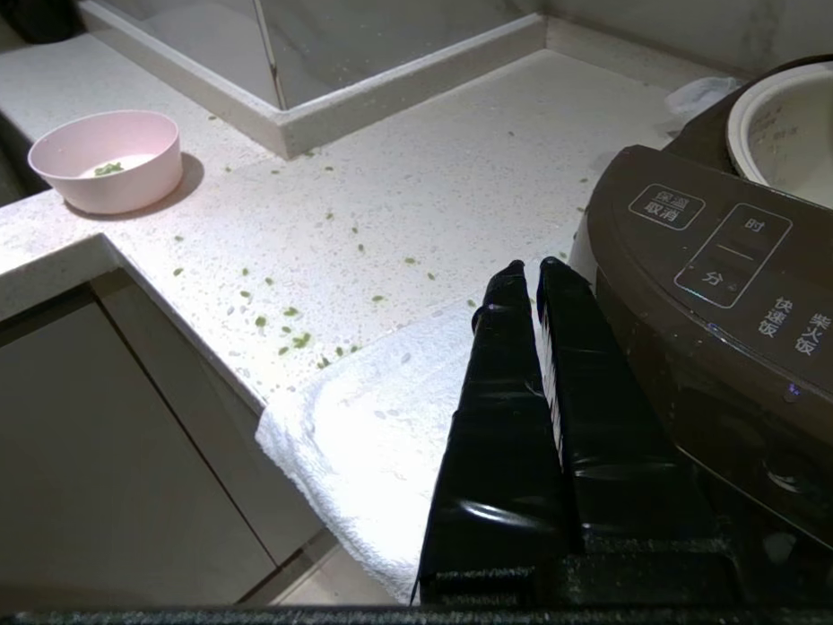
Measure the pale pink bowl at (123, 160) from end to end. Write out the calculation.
Physical span ≈ 11.9 cm
Edges: (38, 173), (180, 153)
Apparent span = sqrt((180 - 38)^2 + (173 - 153)^2) = 143 px
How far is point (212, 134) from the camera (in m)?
0.608
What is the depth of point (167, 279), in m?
0.452
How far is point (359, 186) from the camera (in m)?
0.544
